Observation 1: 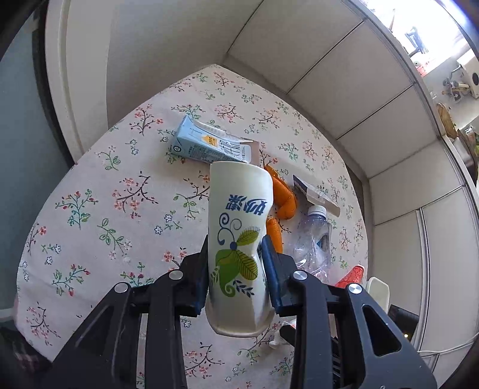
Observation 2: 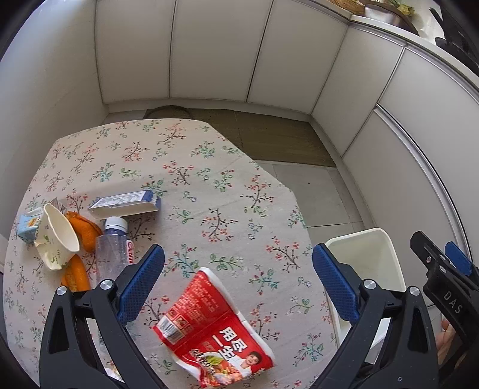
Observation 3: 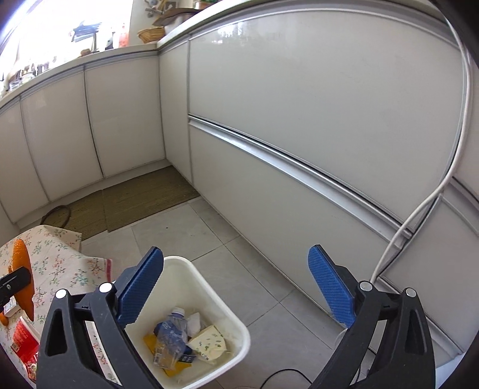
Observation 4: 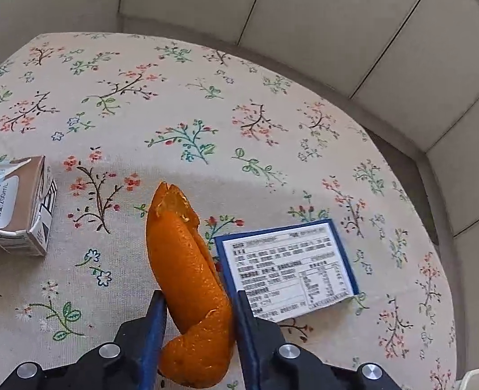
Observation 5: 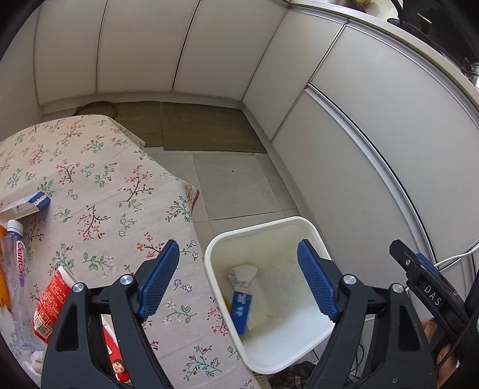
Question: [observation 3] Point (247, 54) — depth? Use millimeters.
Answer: Approximately 310 mm.

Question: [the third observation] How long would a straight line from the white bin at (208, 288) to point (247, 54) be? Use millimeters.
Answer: Approximately 466 mm.

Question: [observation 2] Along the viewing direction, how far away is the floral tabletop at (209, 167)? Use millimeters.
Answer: Approximately 326 mm.

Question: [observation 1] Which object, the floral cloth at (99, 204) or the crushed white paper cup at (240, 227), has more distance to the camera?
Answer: The floral cloth.

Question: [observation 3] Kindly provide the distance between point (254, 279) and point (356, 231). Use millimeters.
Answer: Approximately 389 mm.

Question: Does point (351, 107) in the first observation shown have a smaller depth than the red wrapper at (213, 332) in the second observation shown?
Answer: No.

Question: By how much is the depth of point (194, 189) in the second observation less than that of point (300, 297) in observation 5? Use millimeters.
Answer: 71 mm.

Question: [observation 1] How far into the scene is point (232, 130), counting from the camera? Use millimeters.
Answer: Approximately 295 mm.

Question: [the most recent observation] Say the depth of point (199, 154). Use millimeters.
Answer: Approximately 719 mm.

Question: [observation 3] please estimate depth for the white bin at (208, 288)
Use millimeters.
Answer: Approximately 272 mm.

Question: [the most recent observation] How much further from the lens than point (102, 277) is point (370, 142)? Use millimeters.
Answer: Approximately 232 mm.

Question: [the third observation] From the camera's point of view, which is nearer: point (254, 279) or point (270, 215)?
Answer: Point (270, 215).

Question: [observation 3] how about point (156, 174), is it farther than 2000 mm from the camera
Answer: No.

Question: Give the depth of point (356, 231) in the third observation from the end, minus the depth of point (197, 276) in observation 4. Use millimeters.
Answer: 158 mm.

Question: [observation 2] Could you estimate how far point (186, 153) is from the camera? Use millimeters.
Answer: Approximately 337 mm.

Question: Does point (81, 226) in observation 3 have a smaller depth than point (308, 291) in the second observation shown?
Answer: No.

